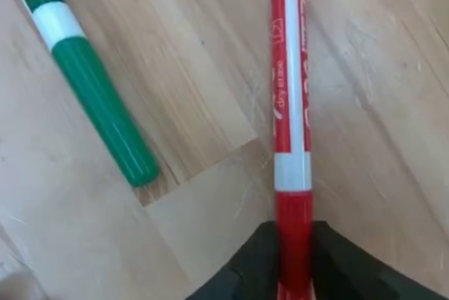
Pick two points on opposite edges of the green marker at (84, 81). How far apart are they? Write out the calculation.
Physical size ≈ 1.1 cm
Edge pixels: (72, 89), (105, 69)
Apparent size = √((105 - 72)² + (89 - 69)²) = 39 px
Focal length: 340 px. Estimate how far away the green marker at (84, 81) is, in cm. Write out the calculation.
Depth = focal length · physical size / apparent size = 340 · 1.1 / 39 = 9.6 cm
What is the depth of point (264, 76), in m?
0.101
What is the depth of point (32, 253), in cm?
10.7
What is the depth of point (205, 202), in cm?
10.4
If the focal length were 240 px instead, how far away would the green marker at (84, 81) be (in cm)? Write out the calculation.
Depth = focal length · physical size / apparent size = 240 · 1.1 / 39 = 6.8 cm
